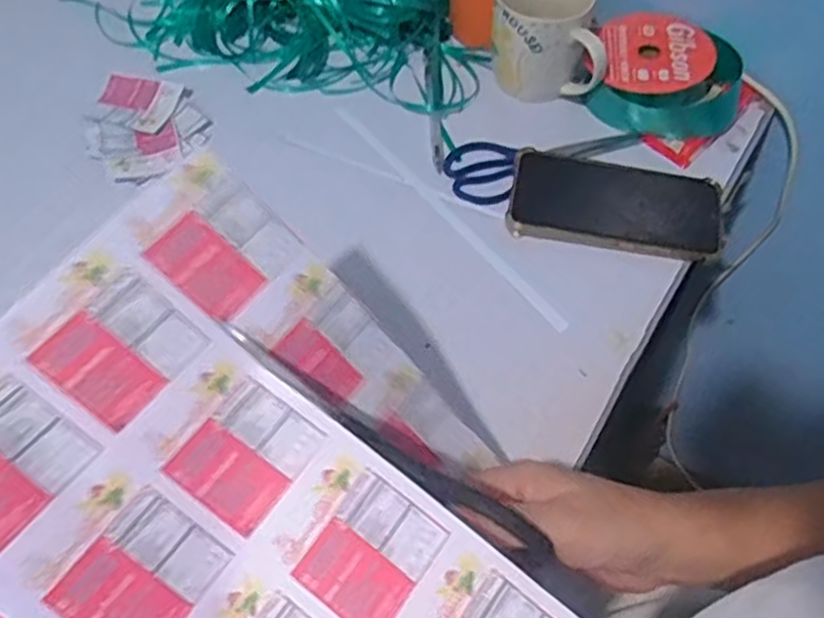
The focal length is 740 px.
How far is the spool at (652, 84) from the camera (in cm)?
65.0
